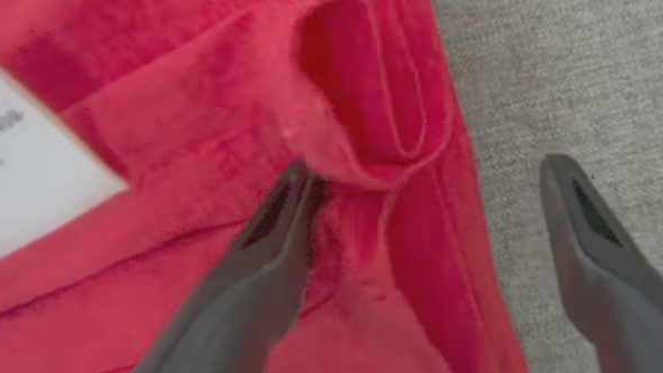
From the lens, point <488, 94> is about 11 centimetres away.
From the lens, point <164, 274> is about 12 centimetres away.
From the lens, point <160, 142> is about 12 centimetres away.
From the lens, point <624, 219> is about 10 centimetres away.
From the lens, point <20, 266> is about 12 centimetres away.
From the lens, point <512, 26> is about 10 centimetres away.
